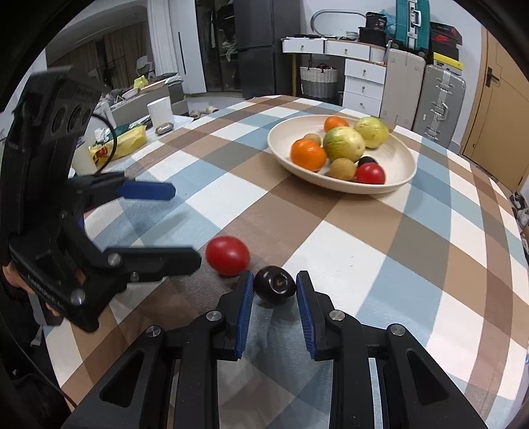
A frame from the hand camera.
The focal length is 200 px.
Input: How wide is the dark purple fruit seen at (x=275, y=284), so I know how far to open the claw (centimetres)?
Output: Best guess: 2.4 cm.
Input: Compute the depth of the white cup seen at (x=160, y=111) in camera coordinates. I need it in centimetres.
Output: The camera is 59.9 cm from the white cup seen at (x=160, y=111).
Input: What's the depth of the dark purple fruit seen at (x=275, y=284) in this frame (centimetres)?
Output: Maybe 12.3 cm.
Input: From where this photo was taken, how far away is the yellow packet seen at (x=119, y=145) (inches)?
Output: Roughly 19.7 in from the viewpoint.
